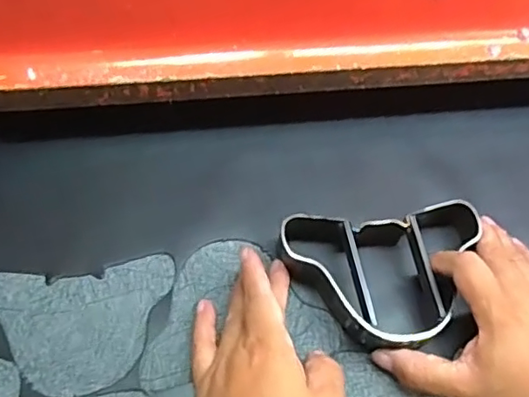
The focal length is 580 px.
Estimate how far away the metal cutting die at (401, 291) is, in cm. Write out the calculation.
Opposite edges: (276, 250), (475, 250)
Real span: about 13.9 cm
Span in the image = 475 - 276 = 199 px
Distance from the camera = focal length * real span / span in the image = 580 * 13.9 / 199 = 40.5 cm
